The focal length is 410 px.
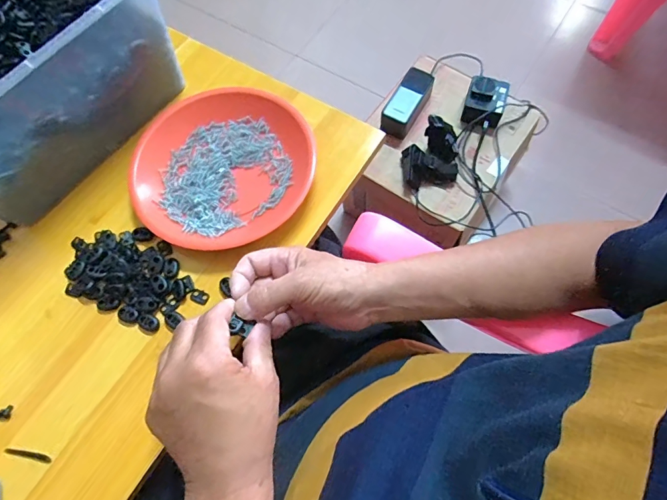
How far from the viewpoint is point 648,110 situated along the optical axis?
4.413 ft

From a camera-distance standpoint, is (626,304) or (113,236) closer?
(626,304)

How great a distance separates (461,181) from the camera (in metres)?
0.717

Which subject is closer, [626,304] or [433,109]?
[626,304]

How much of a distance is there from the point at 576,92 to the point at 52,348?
58.27 inches

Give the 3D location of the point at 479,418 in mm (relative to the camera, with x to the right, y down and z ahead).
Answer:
(91, 105, 249)

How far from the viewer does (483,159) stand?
749 millimetres

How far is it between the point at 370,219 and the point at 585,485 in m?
0.296

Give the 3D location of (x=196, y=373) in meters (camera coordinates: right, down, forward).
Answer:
(-0.088, 0.080, 0.266)

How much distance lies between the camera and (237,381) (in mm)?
277

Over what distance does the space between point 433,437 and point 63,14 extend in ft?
1.962

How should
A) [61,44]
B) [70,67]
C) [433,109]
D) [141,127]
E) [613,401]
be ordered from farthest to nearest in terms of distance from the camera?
[433,109], [141,127], [70,67], [61,44], [613,401]

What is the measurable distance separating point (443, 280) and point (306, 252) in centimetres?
12.2

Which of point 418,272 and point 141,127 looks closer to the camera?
point 418,272

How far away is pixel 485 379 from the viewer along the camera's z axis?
10.69 inches

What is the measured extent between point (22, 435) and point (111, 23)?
0.395 meters

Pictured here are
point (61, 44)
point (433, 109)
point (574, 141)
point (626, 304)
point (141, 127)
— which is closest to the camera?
point (626, 304)

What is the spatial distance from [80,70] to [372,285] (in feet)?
1.160

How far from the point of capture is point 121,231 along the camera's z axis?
0.442 metres

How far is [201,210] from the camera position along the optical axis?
433 mm

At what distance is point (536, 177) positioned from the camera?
952mm

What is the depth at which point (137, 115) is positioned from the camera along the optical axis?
481 millimetres

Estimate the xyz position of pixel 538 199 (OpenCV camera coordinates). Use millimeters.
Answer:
(493, -120, 947)
